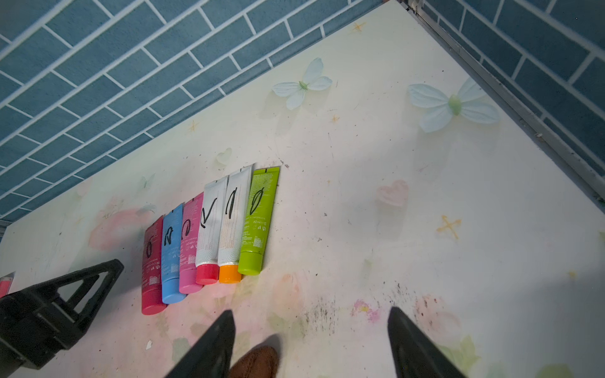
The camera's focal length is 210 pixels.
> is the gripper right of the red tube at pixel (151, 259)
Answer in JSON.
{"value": true}
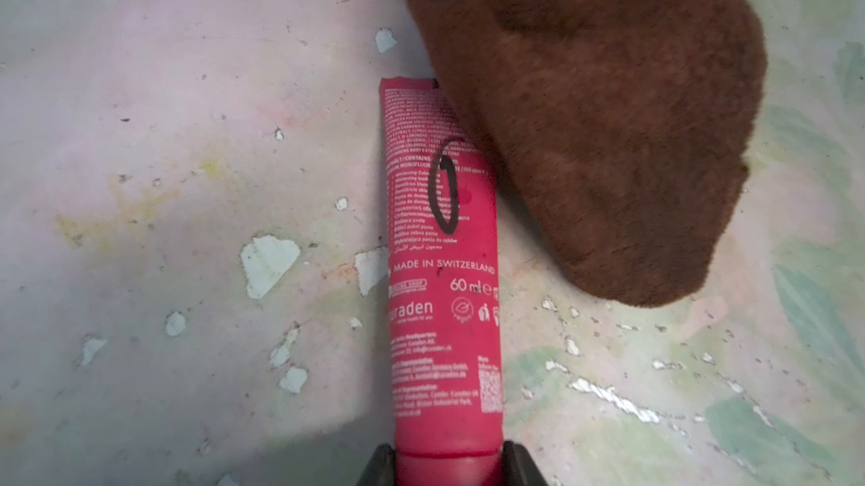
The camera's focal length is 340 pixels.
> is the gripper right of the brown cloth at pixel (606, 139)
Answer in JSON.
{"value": false}
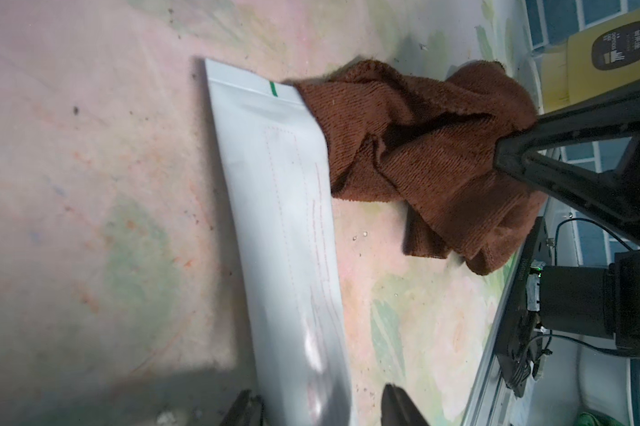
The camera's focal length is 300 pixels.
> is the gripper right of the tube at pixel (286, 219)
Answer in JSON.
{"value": true}
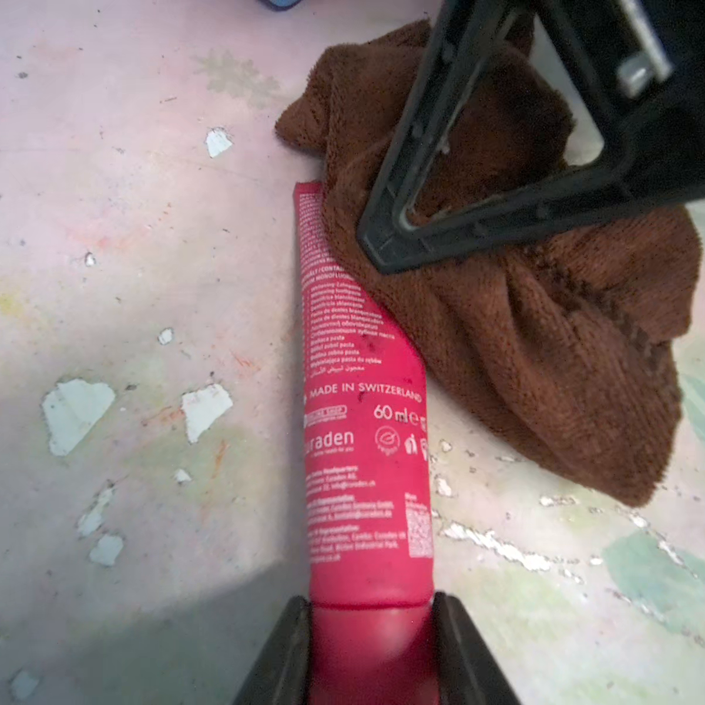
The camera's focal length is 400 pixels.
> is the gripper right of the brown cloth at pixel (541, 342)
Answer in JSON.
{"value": false}
